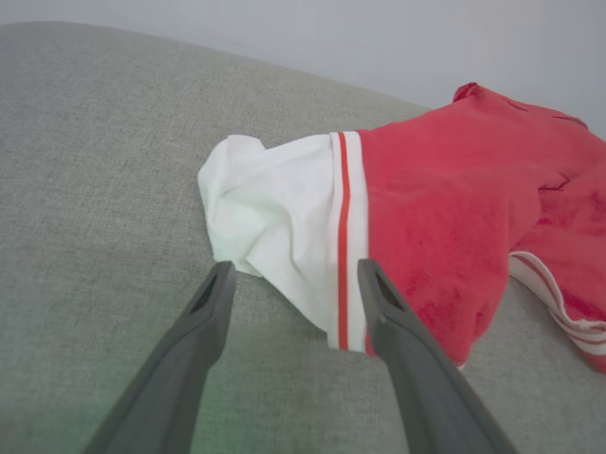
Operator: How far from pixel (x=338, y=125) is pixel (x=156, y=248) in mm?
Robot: 164
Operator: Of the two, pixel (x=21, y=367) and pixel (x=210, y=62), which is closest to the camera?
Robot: pixel (x=21, y=367)
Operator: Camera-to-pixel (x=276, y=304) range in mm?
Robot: 148
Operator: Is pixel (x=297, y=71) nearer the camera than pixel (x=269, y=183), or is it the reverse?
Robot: pixel (x=269, y=183)
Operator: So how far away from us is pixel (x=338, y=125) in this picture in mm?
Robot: 246
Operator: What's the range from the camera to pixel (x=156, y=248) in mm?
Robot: 153
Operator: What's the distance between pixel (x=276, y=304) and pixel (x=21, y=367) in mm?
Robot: 103
